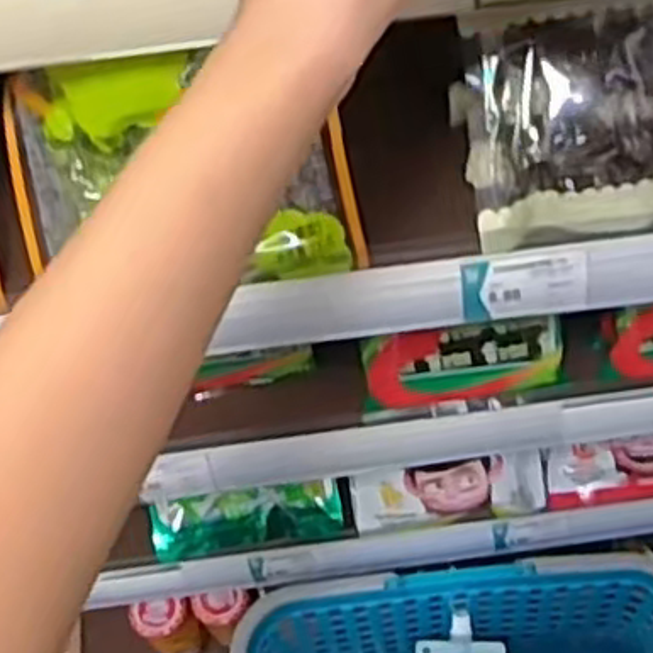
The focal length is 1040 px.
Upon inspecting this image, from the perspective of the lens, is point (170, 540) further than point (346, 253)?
Yes

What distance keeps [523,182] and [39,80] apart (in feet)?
0.80

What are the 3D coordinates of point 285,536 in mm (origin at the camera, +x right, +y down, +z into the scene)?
(-36, 187, 915)

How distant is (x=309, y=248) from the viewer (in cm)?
56.7

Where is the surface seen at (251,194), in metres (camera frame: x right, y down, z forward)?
(-0.023, -0.041, 0.333)

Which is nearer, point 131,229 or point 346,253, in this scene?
point 131,229

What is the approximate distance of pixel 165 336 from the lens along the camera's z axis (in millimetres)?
325

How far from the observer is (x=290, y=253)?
0.57m

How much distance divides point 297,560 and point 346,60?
655mm

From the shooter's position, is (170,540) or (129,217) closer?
(129,217)

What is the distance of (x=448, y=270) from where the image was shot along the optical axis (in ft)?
1.87

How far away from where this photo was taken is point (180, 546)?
930 mm

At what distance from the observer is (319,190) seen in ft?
1.80

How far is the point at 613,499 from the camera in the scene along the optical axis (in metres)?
0.91

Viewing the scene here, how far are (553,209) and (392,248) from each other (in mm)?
89

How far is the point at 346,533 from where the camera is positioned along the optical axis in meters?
0.91

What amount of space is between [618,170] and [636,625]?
530 mm

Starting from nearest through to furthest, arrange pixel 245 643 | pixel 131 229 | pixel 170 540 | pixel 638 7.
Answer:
1. pixel 131 229
2. pixel 638 7
3. pixel 245 643
4. pixel 170 540

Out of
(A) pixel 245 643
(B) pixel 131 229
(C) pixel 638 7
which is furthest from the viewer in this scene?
(A) pixel 245 643

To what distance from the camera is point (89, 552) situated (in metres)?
0.33

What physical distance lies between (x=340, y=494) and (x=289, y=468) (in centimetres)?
13.8

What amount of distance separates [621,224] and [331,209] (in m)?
0.16

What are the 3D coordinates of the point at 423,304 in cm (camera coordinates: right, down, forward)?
(5.4, -1.2, 57.6)
